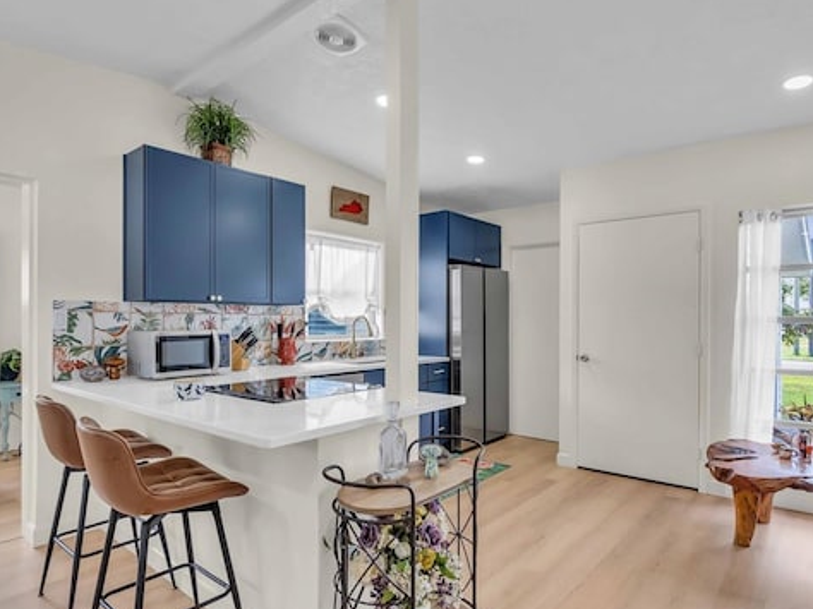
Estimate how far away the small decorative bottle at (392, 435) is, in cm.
175.1
